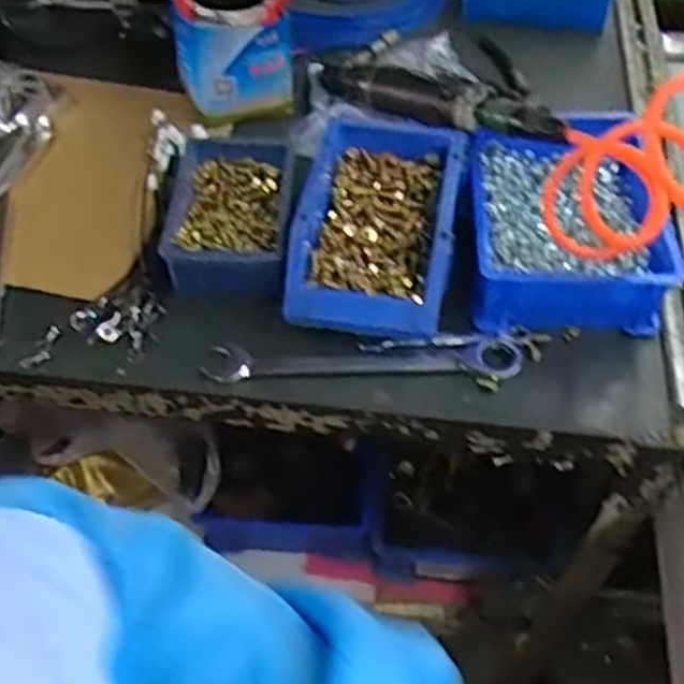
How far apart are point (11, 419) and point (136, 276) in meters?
0.401

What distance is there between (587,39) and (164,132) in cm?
45.2

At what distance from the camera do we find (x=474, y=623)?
0.892m

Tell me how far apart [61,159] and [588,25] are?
54.9 cm

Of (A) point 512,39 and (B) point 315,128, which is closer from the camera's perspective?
(B) point 315,128

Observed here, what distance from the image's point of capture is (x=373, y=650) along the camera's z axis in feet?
1.007

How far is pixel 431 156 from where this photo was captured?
2.173 ft

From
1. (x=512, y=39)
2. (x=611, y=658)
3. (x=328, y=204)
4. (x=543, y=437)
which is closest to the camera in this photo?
(x=543, y=437)

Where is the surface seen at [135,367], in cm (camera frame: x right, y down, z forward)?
(-15.4, 1.9, 60.4)

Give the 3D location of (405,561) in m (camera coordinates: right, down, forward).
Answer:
(0.070, 0.241, 0.884)

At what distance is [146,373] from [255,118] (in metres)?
0.310

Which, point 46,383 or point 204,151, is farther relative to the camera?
point 204,151

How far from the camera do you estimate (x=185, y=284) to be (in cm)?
65.5

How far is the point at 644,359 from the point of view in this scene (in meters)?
0.607

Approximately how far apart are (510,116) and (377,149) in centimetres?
11.0

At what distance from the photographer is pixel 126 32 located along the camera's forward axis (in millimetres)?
804

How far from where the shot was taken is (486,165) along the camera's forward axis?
0.694m

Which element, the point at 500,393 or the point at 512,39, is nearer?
the point at 500,393

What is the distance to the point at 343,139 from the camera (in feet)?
2.166

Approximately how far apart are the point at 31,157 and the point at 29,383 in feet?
0.829

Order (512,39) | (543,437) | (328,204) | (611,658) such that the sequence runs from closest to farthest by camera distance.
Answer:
(543,437) < (328,204) < (512,39) < (611,658)

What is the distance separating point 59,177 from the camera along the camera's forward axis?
73.1cm

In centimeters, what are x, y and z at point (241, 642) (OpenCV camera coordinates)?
(-4.0, 11.9, 31.8)
